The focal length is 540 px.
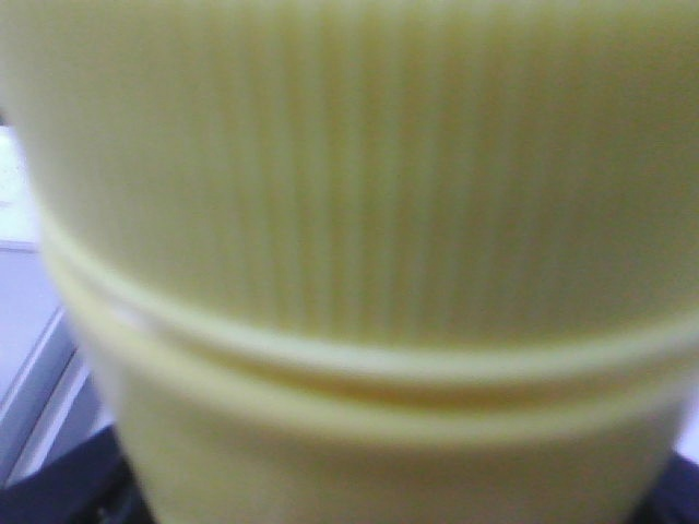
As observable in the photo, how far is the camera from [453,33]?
0.065 meters

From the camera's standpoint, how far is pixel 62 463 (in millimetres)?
76

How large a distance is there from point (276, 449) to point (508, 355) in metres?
0.041

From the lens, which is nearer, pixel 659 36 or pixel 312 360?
pixel 659 36

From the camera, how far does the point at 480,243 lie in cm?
7.8

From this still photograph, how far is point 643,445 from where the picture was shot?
79 millimetres

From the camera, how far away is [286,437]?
79 mm

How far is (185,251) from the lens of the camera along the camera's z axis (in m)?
0.090

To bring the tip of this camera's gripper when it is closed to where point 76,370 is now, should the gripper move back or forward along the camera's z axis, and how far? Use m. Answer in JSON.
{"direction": "forward", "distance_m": 0.063}

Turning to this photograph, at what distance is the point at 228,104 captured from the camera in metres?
0.074

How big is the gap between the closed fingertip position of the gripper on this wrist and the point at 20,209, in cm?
23.6

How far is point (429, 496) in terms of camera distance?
0.241ft

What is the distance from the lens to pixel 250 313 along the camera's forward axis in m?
0.092

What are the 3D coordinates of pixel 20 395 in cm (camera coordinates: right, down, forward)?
(-9.5, 4.3, 15.8)

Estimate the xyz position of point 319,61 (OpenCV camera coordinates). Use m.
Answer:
(-0.003, -0.024, 0.069)

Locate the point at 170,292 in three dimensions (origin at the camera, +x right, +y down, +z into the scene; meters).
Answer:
(-0.031, 0.008, 0.097)

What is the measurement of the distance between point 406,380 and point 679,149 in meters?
0.051

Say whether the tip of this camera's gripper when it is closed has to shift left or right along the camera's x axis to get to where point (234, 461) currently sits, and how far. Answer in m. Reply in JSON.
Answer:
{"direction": "left", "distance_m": 0.020}

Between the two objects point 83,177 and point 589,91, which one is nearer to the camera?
point 589,91

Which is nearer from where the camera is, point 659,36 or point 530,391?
point 659,36

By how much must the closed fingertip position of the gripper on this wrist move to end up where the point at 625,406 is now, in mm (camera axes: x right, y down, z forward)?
(59, 3, 5)

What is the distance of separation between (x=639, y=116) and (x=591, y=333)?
1.74 inches

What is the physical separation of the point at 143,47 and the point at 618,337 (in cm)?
9.7

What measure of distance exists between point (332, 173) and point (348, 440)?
3.8cm

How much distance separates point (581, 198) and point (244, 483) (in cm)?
6.3
